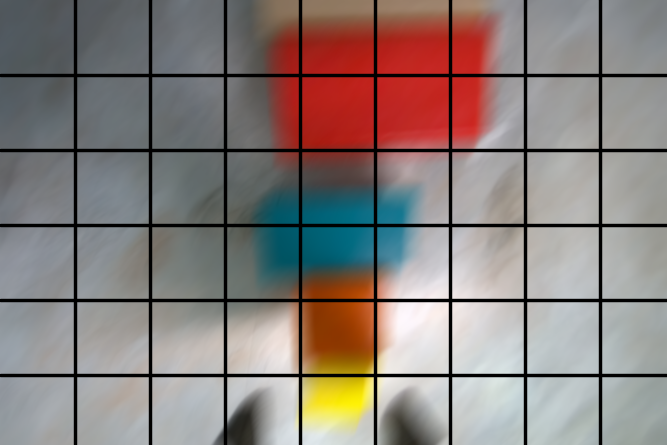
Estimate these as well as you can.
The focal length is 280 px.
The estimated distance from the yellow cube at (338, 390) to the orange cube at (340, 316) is 1 inch.
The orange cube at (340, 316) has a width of 1 inch.
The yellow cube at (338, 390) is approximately 1 inch in width.
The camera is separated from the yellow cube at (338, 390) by 4 inches.
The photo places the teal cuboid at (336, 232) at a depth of 4 inches.
